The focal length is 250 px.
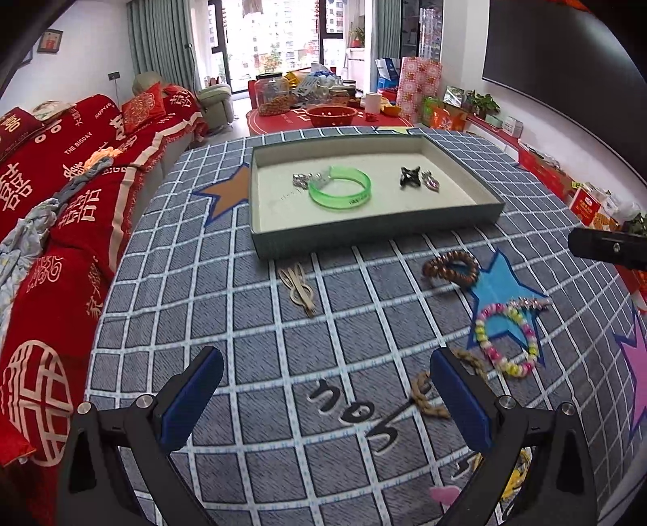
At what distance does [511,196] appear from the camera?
1.032 feet

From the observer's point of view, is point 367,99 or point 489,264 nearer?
point 489,264

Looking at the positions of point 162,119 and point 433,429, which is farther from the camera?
point 162,119

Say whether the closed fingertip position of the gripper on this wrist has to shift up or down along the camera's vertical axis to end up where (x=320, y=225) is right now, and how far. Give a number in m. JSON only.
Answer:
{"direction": "up", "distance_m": 0.078}

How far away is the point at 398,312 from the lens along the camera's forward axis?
19.0 centimetres

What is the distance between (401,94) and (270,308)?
2.733 metres

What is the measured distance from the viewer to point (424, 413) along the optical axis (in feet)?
0.459

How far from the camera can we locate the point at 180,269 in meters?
0.227

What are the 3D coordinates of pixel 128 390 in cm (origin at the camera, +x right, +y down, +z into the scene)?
(-16.7, 9.5, 14.5)

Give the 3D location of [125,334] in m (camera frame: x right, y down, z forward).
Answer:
(-0.192, 0.055, 0.177)

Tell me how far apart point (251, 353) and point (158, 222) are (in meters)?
0.241

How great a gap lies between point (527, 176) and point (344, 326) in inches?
20.56

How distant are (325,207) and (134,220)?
0.976m

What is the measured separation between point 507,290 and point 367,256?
147mm

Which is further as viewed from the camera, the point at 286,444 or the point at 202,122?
the point at 202,122

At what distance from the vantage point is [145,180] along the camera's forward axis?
89.1 cm

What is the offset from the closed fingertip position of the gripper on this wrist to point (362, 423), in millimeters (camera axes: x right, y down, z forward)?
(23, 59, 9)

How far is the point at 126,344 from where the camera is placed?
171 mm

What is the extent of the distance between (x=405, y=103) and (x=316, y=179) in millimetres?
2543

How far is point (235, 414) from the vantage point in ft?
0.469

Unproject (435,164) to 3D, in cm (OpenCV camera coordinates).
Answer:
(18.1, -18.6, 35.6)

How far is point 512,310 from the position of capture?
0.180 meters

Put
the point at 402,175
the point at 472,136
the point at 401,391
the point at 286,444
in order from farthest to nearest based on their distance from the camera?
1. the point at 472,136
2. the point at 402,175
3. the point at 401,391
4. the point at 286,444

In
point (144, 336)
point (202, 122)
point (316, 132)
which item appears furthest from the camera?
point (202, 122)

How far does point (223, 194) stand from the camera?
307mm

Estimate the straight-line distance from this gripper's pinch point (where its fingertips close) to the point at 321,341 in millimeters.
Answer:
49

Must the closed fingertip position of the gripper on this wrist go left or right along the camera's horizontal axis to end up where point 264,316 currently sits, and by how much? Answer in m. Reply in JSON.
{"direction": "left", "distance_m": 0.049}
